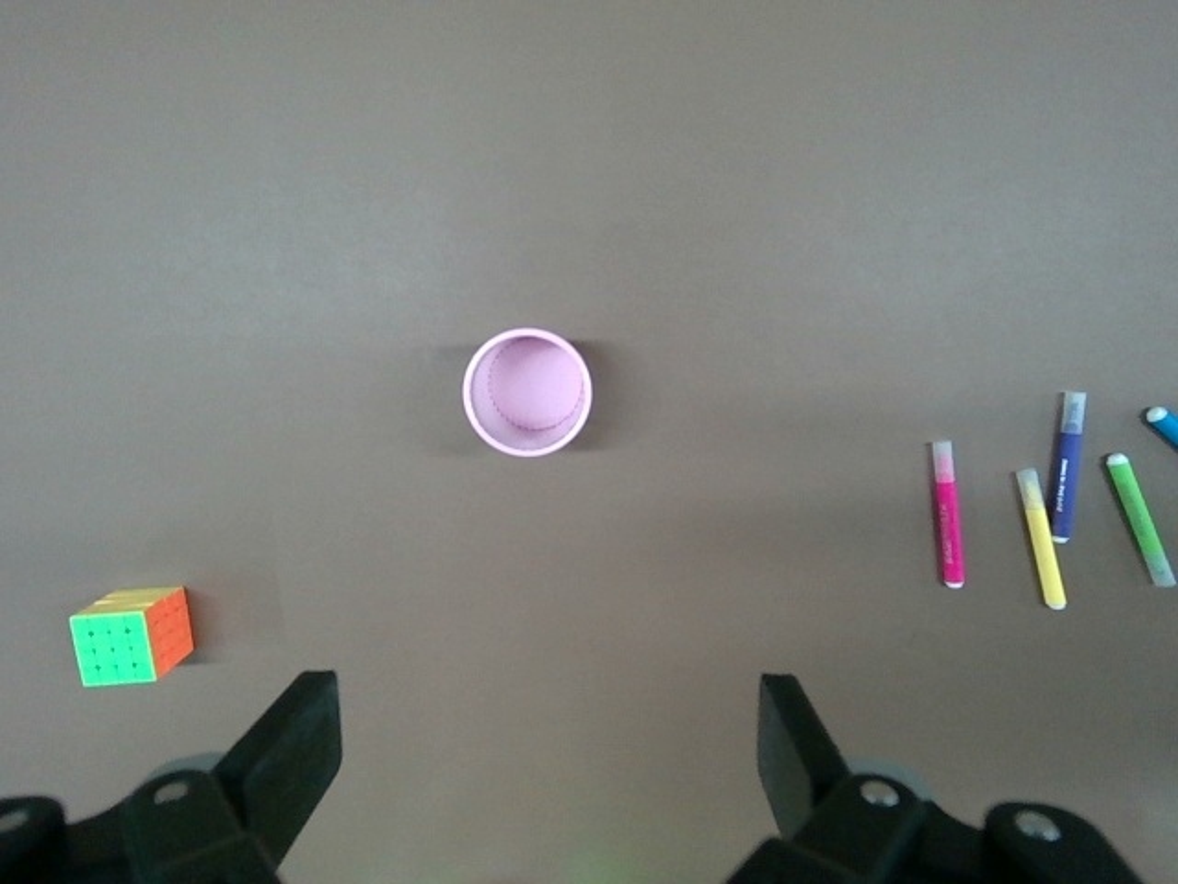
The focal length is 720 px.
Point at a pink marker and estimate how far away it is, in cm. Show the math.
Position in the image: (943, 450)
Endpoints: (940, 443), (955, 587)
Apparent size = √((955 − 940)² + (587 − 443)²) = 145 px
Real size ≈ 12.9 cm
Depth = focal length × real size / apparent size = 720 × 12.9 / 145 = 64.1 cm
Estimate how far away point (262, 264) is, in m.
0.577
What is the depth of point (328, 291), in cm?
58.2
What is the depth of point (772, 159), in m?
0.572
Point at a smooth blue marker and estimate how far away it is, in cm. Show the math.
Position in the image: (1064, 474)
Endpoints: (1057, 542), (1075, 392)
Apparent size = √((1075 − 1057)² + (542 − 392)²) = 151 px
Real size ≈ 13.1 cm
Depth = focal length × real size / apparent size = 720 × 13.1 / 151 = 62.5 cm
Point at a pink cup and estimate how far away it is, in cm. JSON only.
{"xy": [525, 385], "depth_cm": 59.3}
